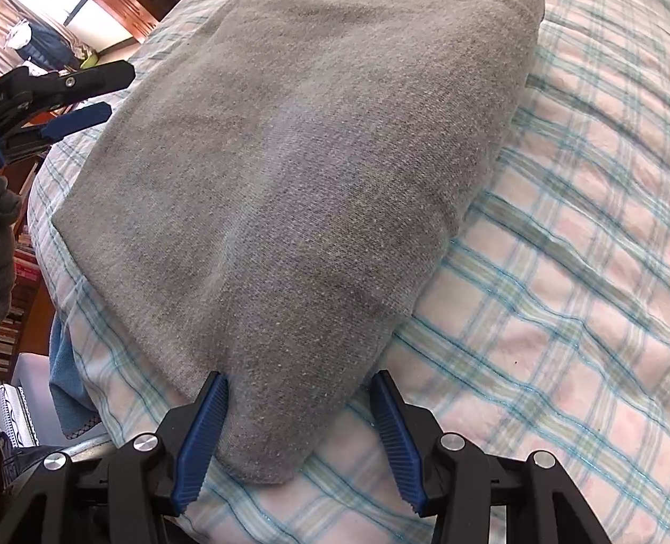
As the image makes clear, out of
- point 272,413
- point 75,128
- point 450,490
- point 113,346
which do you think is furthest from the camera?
point 75,128

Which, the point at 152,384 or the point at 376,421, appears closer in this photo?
the point at 376,421

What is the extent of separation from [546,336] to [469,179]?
6.4 centimetres

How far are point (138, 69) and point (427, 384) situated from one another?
0.46 metres

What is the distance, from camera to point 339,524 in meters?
0.09

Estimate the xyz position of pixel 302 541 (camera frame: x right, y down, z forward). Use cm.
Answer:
(-0.9, 9.2, 8.4)

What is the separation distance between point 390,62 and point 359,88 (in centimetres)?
1.8

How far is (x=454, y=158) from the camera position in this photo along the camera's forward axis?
0.10 m

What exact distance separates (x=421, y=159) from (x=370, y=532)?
0.12m

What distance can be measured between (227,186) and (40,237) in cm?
32.6

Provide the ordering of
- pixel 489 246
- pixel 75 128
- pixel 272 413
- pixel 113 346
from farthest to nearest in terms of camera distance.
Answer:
pixel 75 128
pixel 113 346
pixel 489 246
pixel 272 413

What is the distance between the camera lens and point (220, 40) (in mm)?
158

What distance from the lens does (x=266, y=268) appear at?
0.330 feet

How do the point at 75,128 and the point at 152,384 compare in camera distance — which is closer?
the point at 152,384

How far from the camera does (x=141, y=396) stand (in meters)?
0.13

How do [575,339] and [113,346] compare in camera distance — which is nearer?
[575,339]

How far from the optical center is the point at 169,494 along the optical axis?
53mm

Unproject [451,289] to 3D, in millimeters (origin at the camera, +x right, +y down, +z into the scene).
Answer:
(45, 6, 120)

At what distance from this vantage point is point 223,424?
100 mm

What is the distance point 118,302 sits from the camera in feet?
0.42

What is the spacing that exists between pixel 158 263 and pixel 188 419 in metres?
0.07

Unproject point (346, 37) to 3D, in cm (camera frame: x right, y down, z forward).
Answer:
(0.8, -11.0, 12.5)

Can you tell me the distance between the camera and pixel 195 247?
0.392ft
